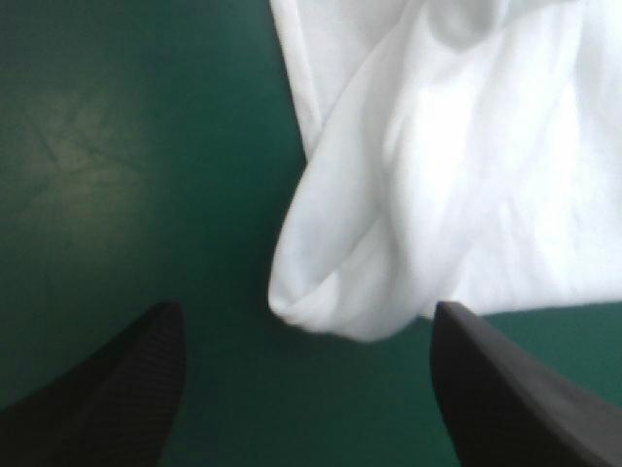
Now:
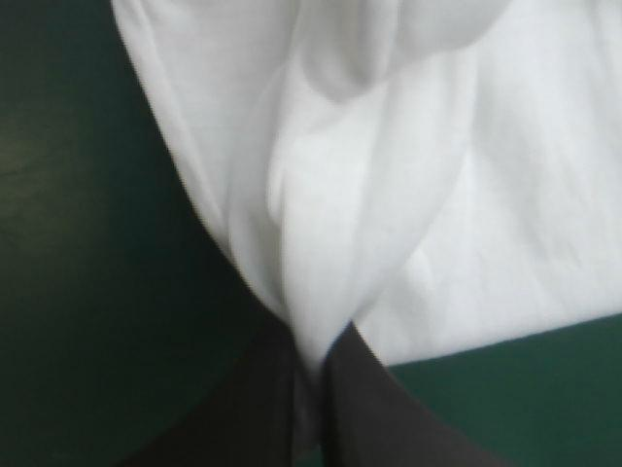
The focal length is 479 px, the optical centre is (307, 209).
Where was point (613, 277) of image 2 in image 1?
out of view
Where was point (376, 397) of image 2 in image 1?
on the gripper
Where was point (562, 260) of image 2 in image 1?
out of view
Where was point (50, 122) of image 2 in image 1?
[193, 71]
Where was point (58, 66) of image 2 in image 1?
[206, 20]
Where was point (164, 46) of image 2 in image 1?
[306, 0]
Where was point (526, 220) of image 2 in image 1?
out of view
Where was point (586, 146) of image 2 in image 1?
out of view
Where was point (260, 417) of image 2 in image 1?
on the gripper
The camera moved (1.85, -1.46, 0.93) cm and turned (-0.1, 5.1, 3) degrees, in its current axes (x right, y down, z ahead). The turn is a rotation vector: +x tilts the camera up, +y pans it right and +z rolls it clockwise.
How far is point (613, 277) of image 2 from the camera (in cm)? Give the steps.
In image 1: out of view, so can't triangulate
Depth by eye: about 13.9 cm
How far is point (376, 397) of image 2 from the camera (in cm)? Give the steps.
In image 1: it moves with the camera, so can't triangulate
Depth by eye: about 7.6 cm
